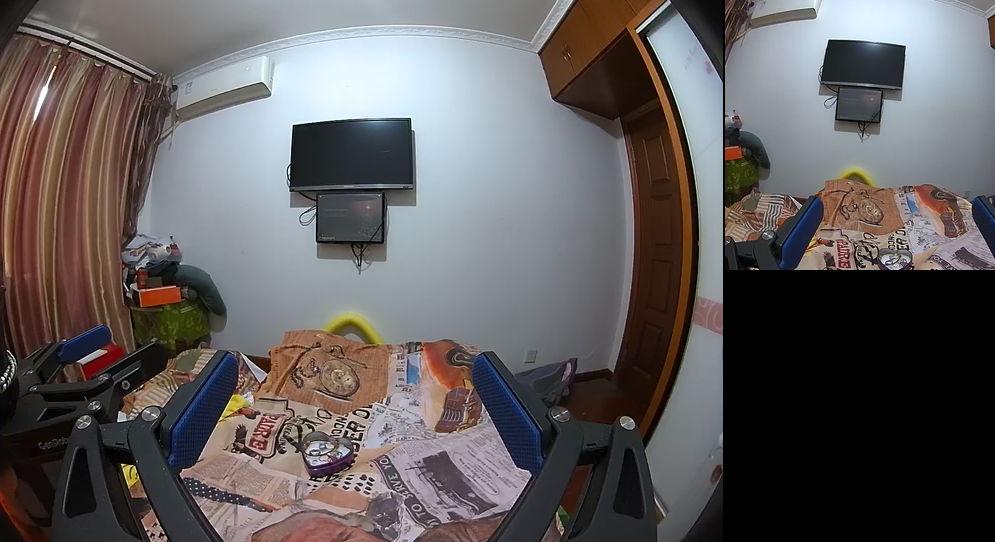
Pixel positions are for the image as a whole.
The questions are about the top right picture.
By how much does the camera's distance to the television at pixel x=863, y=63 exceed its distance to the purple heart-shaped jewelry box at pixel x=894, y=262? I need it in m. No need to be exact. Looks like 1.1 m.
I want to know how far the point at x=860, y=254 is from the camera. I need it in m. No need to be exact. Looks like 0.4 m.
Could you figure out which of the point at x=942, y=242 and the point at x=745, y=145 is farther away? Probably the point at x=745, y=145.
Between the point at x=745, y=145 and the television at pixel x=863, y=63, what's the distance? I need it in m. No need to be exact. Roughly 1.3 m.
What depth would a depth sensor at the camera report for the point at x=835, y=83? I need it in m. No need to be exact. Estimated at 1.5 m.
